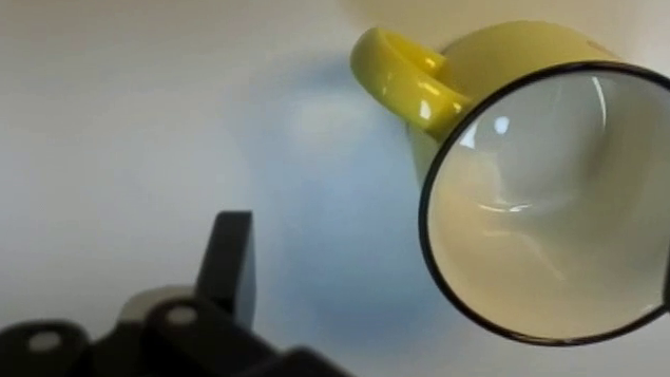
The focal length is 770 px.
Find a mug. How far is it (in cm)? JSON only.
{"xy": [567, 147], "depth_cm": 29.6}
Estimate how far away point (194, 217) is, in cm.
31.3
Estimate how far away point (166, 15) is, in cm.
28.0
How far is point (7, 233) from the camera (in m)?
0.317
